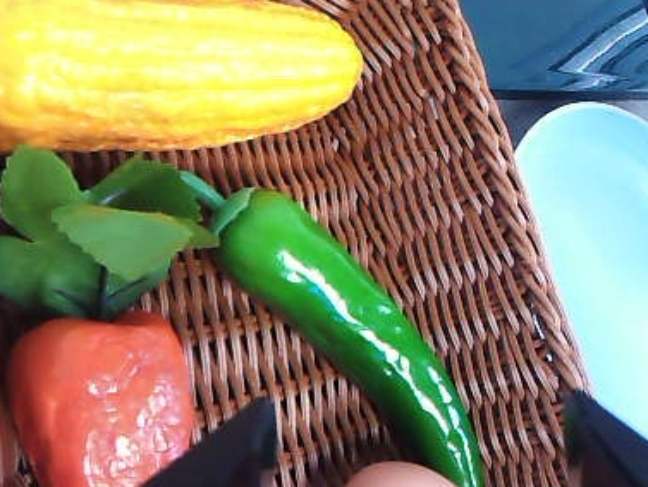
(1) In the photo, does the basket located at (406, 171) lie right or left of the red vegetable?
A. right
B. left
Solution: A. right
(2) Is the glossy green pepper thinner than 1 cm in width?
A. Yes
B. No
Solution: B. No
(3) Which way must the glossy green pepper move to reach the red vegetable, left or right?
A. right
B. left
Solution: B. left
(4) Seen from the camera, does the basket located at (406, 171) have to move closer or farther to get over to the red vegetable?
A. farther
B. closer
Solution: B. closer
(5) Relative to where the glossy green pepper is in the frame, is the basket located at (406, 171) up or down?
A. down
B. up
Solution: B. up
